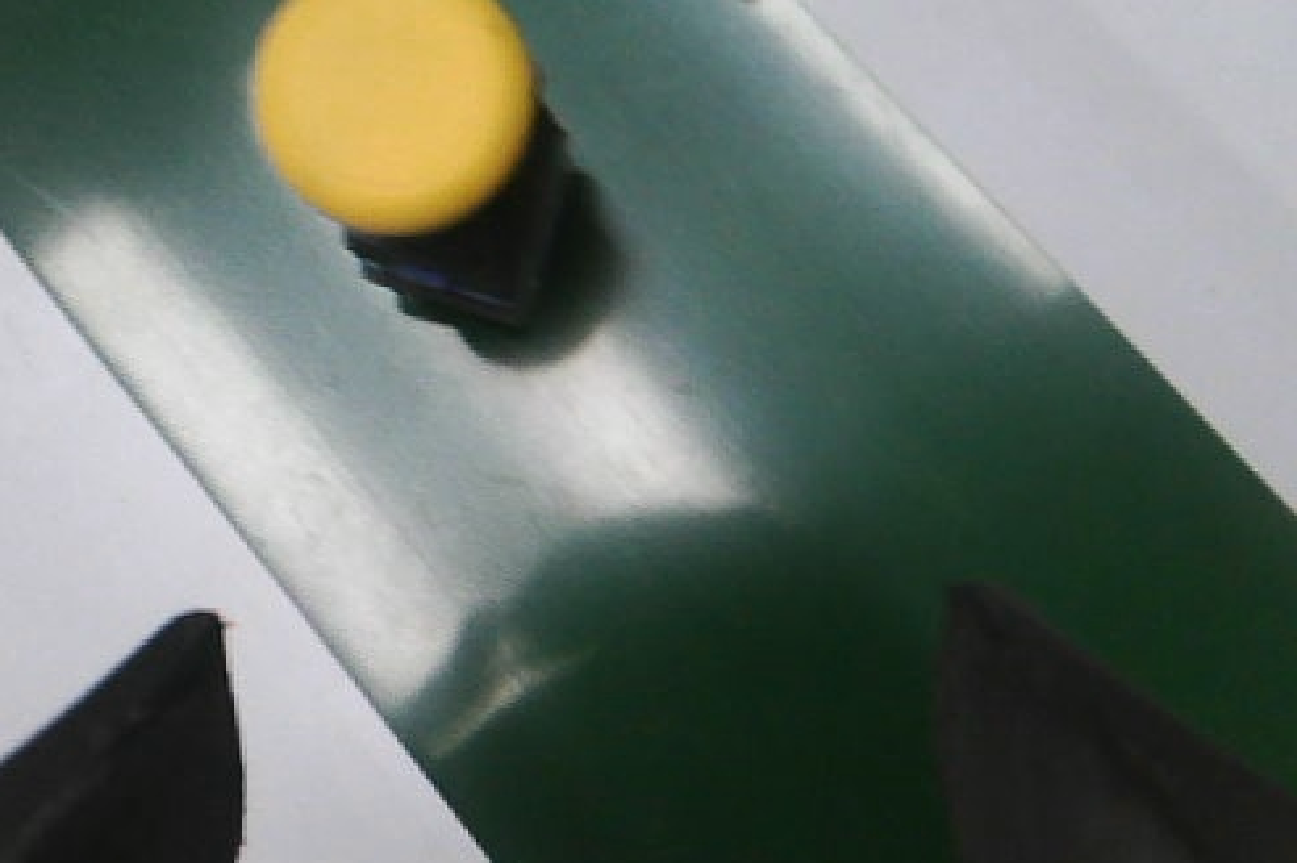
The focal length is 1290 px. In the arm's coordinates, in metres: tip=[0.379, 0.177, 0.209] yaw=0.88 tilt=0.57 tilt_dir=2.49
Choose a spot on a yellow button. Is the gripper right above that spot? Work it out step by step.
Yellow button: pixel (393, 85)
Where the gripper would land: (622, 661)
Error right in the image ≈ -0.027 m
Error up in the image ≈ 0.076 m
Image right, in the arm's axes = (cos(yaw), sin(yaw)) = (cos(0.88), sin(0.88)) = (0.637, 0.771)
Image up, in the arm's axes = (-sin(yaw), cos(yaw)) = (-0.771, 0.637)
Move = error right × image right + error up × image up = -0.027 × (0.637, 0.771) + 0.076 × (-0.771, 0.637) = (-0.076, 0.028) m
Goal = tip + move = (0.379, 0.177) + (-0.076, 0.028) = (0.303, 0.205) m
Length of the move = √((-0.076)² + 0.028²) = 0.081 m
Lined up (within 0.02 m)? 0.081 ≥ 0.02, so no
